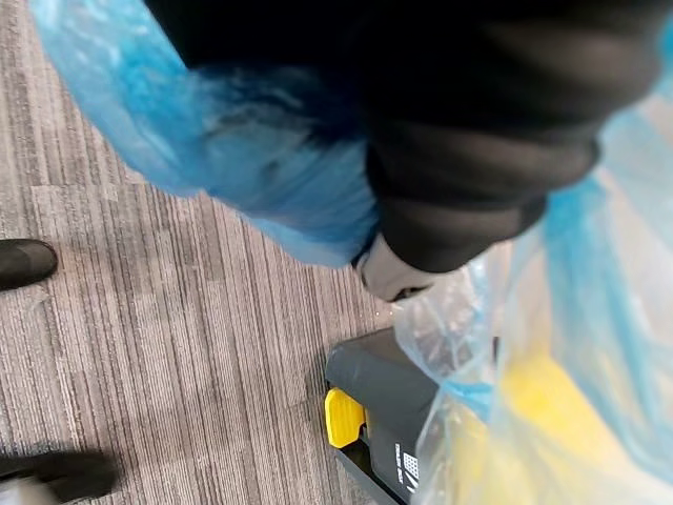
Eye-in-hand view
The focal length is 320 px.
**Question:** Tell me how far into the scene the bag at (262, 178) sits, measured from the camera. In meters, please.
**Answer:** In camera coordinates, the bag at (262, 178) has a depth of 0.076 meters.

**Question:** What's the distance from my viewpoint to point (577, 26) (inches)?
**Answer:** The camera is separated from point (577, 26) by 1.5 inches.

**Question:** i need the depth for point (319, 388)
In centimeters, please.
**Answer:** Point (319, 388) appears at a camera distance of 70.1 centimeters.

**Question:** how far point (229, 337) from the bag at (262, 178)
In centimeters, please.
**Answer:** The segment joining point (229, 337) and the bag at (262, 178) has a length of 59.1 centimeters.

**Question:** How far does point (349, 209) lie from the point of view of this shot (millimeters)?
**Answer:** The camera sees point (349, 209) at a depth of 83 millimeters.

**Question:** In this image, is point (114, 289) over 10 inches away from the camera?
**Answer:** Yep

